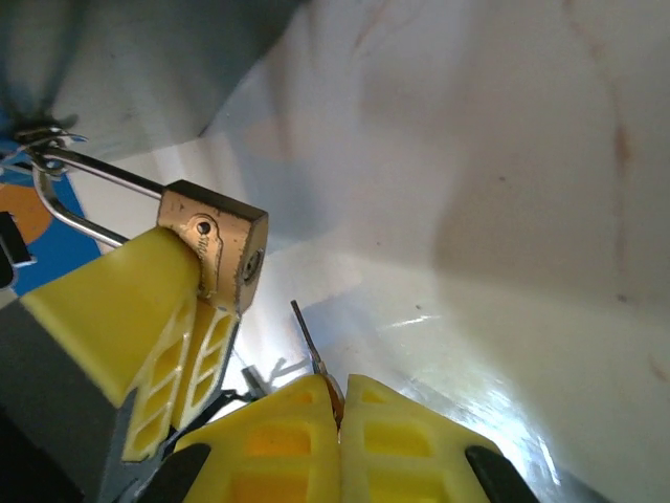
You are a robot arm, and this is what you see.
**What is the Euclidean distance between the spot at (411, 429) and the spot at (372, 215)?
(A) 0.040 m
(B) 0.028 m
(C) 0.020 m**
(A)

**From where the camera stands, is the spot at (372, 215) or the spot at (438, 191) closer?
(A) the spot at (438, 191)
(B) the spot at (372, 215)**
(A)

**distance camera the spot at (308, 230)
(A) 0.121 m
(B) 0.070 m**
(A)

**the depth at the spot at (411, 429)?
(A) 0.035 m
(B) 0.071 m**
(B)

**Relative to the camera, is the spot at (252, 445) farther off than the spot at (546, 116)?
(A) Yes
(B) No**
(A)

**Judging from the image, how far is the spot at (546, 116) from the spot at (252, 445)?
(A) 0.116 m
(B) 0.202 m
(C) 0.353 m
(D) 0.066 m**
(D)

**What's the distance from my viewpoint to the spot at (445, 280)?
(A) 0.148 m
(B) 0.068 m
(C) 0.031 m**
(B)

**distance the spot at (438, 191) and the spot at (445, 280)
(in meters)**
0.016 m

